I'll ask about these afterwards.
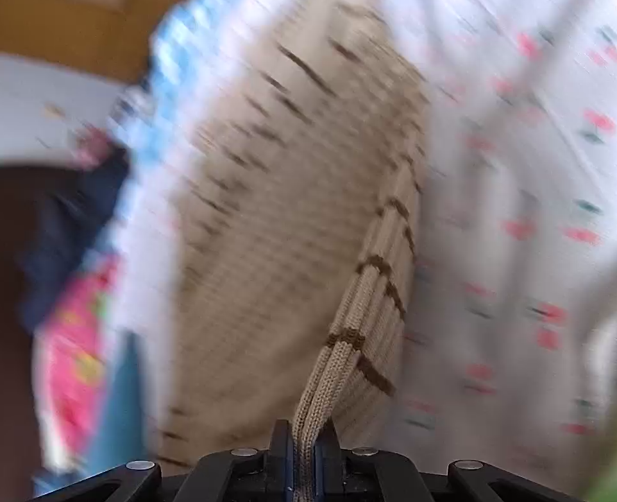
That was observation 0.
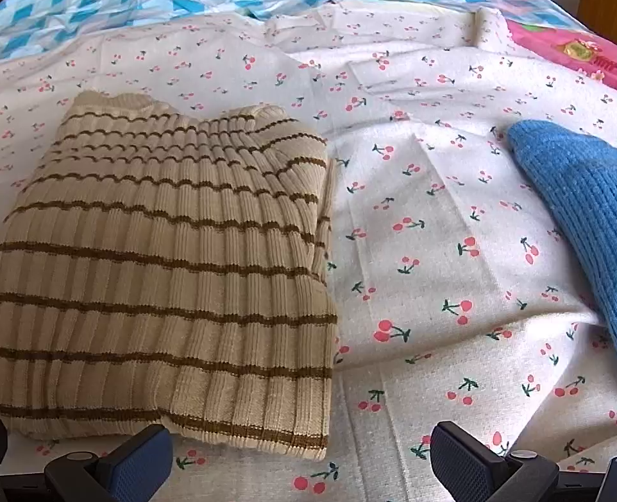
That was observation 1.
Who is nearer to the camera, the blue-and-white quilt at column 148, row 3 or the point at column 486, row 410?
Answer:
point at column 486, row 410
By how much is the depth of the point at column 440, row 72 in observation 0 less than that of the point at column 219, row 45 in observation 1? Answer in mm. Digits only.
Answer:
224
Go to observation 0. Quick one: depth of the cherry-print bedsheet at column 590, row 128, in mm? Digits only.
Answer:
138
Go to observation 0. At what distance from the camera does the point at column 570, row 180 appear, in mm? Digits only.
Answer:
145
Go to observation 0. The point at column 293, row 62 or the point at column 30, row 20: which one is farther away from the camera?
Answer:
point at column 30, row 20
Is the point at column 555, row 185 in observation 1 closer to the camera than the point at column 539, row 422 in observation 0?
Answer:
no
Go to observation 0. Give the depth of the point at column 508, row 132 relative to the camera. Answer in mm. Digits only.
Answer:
180
